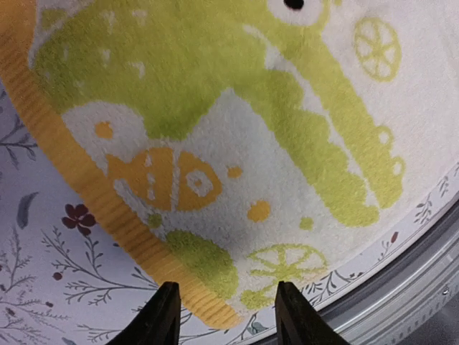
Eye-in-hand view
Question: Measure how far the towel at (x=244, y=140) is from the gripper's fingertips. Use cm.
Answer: I estimate 6.5 cm.

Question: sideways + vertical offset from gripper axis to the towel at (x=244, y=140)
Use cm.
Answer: Shift 0.7 cm right and 5.3 cm up.

